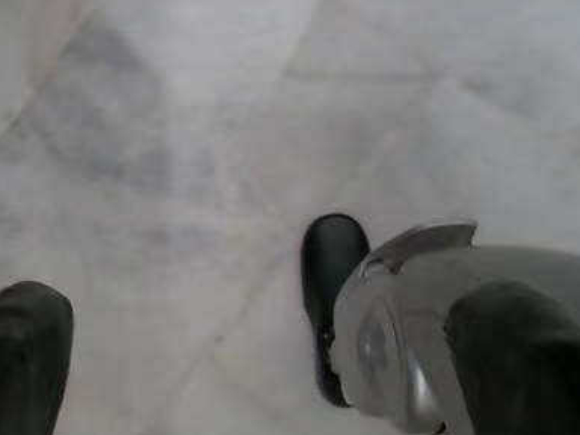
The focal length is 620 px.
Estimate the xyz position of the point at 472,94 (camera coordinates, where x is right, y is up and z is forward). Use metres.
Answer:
(0.172, 0.116, 0.621)

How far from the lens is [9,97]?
616 millimetres

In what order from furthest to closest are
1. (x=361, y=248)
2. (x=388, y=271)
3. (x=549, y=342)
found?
1. (x=361, y=248)
2. (x=388, y=271)
3. (x=549, y=342)

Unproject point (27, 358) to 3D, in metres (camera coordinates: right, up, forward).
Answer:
(-0.033, -0.018, 0.071)

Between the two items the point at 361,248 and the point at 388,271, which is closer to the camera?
the point at 388,271

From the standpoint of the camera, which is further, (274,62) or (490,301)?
(274,62)

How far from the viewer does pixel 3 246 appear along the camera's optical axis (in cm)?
62.2

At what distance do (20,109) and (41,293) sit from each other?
593mm

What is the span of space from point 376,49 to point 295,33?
3.15 inches

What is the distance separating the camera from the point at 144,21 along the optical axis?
613 mm

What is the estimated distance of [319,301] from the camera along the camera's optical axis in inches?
23.61

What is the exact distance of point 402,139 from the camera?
0.620m

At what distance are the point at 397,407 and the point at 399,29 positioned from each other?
0.427 m

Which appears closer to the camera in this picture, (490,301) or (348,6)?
(490,301)

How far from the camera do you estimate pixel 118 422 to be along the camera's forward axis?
24.80 inches

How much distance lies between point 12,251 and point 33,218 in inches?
1.72

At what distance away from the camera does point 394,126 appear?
0.620m

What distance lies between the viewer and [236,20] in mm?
614

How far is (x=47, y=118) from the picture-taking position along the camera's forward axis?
2.023 feet

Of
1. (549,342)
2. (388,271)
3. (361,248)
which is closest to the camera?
(549,342)

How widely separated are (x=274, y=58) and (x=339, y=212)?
164 mm

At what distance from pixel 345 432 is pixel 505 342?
1.923 ft

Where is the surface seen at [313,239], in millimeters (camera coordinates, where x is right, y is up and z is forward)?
(22, -23, 611)
